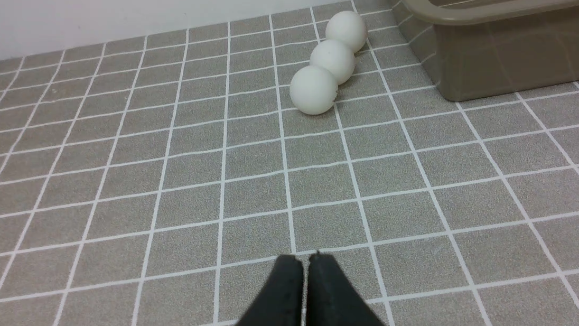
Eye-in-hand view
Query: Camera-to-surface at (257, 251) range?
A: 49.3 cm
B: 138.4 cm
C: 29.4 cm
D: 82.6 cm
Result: C: 29.4 cm
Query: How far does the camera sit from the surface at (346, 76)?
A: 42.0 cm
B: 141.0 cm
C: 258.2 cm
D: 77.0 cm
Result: A: 42.0 cm
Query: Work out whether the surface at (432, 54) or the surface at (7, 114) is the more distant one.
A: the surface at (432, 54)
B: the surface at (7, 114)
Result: B: the surface at (7, 114)
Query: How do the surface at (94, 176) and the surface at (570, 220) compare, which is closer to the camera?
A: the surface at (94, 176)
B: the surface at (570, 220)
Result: B: the surface at (570, 220)
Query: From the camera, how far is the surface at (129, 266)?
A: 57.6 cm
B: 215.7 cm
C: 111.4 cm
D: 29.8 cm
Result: D: 29.8 cm
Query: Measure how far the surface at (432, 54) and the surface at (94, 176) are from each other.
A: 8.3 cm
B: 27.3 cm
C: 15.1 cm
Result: B: 27.3 cm
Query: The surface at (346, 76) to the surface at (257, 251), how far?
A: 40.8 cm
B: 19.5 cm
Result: B: 19.5 cm
